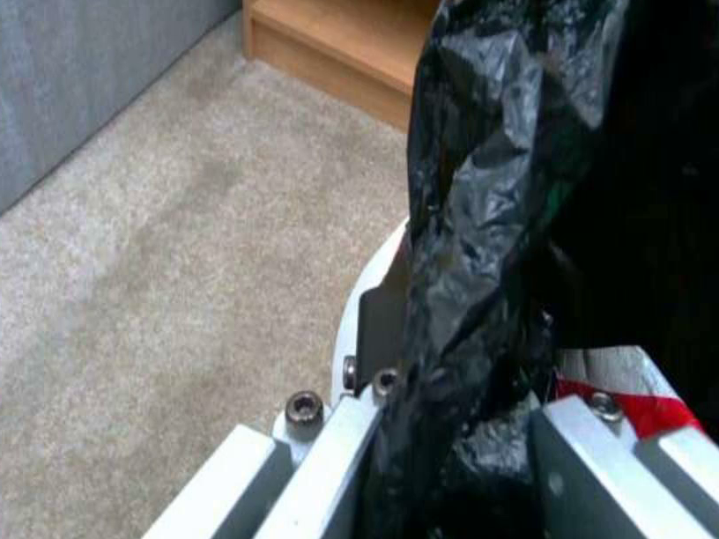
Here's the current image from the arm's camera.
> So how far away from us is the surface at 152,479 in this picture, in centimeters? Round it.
36 centimeters
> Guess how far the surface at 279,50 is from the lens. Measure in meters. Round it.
0.70 meters
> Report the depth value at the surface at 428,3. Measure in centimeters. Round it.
78 centimeters
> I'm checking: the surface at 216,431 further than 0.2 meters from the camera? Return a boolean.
True
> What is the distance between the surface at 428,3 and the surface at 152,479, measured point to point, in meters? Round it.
0.71 meters
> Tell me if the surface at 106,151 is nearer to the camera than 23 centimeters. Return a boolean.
False
